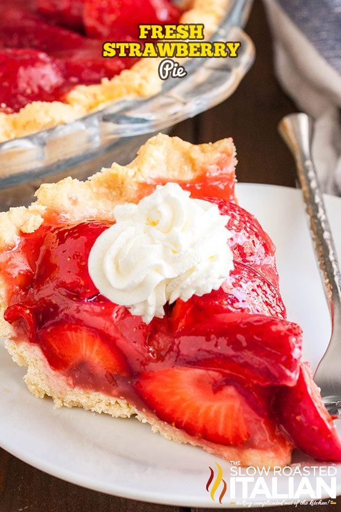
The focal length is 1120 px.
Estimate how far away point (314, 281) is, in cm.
36.4
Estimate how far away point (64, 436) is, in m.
0.304
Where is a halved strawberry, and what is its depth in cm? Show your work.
Location: (243, 346)
Edge pixels: (175, 337), (300, 353)
Span in the image = sqrt((300 - 175)^2 + (353 - 337)^2) = 126 px
Real span: about 3.2 cm
Distance = focal length * real span / span in the image = 1120 * 3.2 / 126 = 28.4 cm
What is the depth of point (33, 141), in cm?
38.8
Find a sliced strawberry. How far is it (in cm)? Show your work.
Location: (215, 410)
Edge pixels: (138, 376), (290, 444)
Span in the image = sqrt((290 - 138)^2 + (444 - 376)^2) = 167 px
Real span: about 4.4 cm
Distance = focal length * real span / span in the image = 1120 * 4.4 / 167 = 29.5 cm
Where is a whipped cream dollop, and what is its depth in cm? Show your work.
Location: (161, 252)
Edge pixels: (95, 283), (226, 221)
Span in the image = sqrt((226 - 95)^2 + (283 - 221)^2) = 145 px
Real span: about 3.9 cm
Distance = focal length * real span / span in the image = 1120 * 3.9 / 145 = 30.1 cm
